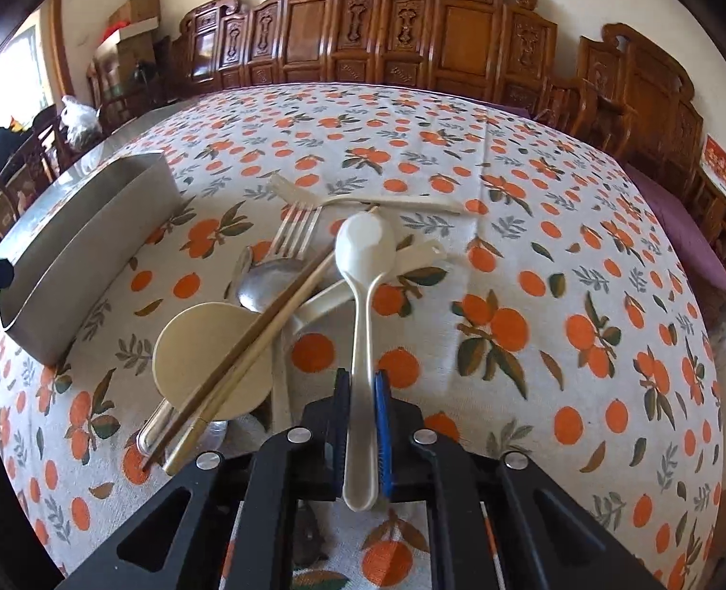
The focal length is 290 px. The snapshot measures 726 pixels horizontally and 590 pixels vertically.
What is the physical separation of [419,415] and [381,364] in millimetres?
46

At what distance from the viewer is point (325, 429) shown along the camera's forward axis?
8.2 cm

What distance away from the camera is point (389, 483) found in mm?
65

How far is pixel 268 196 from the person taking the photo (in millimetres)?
229

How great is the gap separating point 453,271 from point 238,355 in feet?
0.426

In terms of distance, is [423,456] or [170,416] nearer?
[423,456]

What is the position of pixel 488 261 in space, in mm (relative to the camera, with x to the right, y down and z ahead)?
(83, -23, 182)

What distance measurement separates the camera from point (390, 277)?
0.153 metres

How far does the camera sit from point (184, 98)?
1246 mm

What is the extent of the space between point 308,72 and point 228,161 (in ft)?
3.828

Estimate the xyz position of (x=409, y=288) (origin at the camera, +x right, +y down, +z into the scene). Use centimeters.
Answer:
(2.6, -0.4, 16.7)

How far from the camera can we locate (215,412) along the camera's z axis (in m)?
0.099

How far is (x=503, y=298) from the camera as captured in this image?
0.162 meters

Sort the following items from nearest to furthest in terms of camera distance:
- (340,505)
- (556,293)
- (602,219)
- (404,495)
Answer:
(404,495) → (340,505) → (556,293) → (602,219)

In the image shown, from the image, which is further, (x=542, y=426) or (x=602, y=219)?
(x=602, y=219)

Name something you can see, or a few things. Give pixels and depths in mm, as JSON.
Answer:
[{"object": "white plastic fork", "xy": [411, 202], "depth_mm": 210}, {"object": "white plastic spoon", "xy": [366, 252], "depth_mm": 144}, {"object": "round cream ladle", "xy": [211, 360], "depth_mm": 110}, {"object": "metal fork", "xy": [294, 228], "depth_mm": 200}]

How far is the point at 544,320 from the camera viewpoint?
0.500ft

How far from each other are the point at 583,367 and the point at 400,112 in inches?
16.06
